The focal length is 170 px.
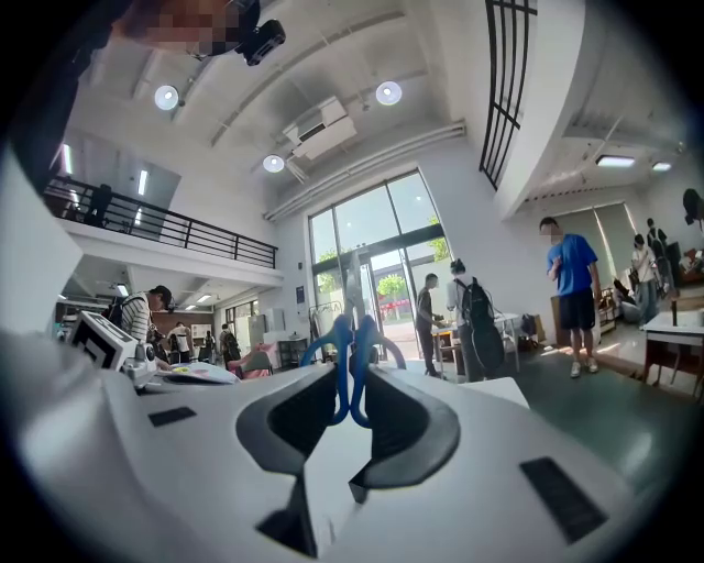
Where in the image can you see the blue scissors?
[352,359]

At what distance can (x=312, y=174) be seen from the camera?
463.5 centimetres

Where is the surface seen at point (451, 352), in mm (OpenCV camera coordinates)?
(1799, 1284, 2691)

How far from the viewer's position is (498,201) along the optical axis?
2394mm

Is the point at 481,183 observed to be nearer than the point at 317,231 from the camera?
Yes

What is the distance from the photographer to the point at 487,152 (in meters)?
2.28

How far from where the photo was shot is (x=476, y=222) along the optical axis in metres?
2.80

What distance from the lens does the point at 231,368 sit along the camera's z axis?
2.08 metres

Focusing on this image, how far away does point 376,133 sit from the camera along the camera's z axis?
3.78m

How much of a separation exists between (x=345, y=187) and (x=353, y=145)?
4.851 ft

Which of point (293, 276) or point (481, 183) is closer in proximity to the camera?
point (481, 183)

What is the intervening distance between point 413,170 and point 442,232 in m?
1.96

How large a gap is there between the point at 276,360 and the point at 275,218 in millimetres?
4370

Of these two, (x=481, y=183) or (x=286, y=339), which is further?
(x=286, y=339)

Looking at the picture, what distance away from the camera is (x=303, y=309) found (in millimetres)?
4304

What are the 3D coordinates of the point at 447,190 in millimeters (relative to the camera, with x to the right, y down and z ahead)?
(2050, -2045, 3115)

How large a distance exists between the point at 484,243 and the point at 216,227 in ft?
20.31

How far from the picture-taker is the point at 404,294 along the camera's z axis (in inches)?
141.03
